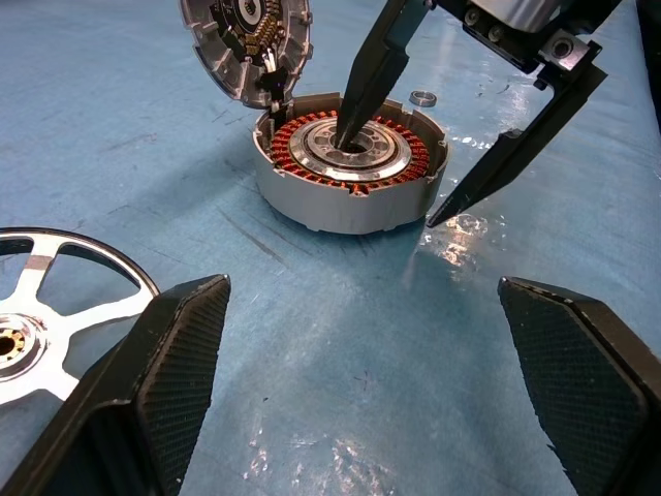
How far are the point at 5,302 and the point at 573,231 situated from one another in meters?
0.241

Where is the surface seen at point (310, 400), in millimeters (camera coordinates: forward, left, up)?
(133, 7, -49)

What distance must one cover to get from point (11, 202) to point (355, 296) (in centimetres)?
16.7

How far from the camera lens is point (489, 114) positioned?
0.310 metres

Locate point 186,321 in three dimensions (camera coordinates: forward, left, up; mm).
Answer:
(76, 27, -13)

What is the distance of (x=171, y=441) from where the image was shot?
70 mm

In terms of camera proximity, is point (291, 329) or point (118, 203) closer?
point (291, 329)

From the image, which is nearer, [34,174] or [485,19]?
[485,19]

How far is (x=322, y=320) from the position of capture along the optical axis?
6.14 inches

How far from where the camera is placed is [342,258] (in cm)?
18.1

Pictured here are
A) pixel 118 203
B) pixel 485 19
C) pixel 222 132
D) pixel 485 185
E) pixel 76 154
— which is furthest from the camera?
pixel 222 132

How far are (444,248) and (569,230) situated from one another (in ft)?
0.243

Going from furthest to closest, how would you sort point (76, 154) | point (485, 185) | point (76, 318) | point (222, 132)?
point (222, 132)
point (76, 154)
point (485, 185)
point (76, 318)

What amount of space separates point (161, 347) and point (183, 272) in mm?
104

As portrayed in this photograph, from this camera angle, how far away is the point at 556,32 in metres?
0.138

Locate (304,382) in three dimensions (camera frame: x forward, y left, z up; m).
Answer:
(0.137, 0.009, -0.045)

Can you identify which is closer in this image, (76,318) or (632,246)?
(76,318)

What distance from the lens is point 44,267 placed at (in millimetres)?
121

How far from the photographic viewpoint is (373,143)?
0.657 ft

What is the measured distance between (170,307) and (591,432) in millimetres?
79

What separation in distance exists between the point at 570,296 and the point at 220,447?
0.103 metres

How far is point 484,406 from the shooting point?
13.6 centimetres

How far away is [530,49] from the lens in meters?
0.143
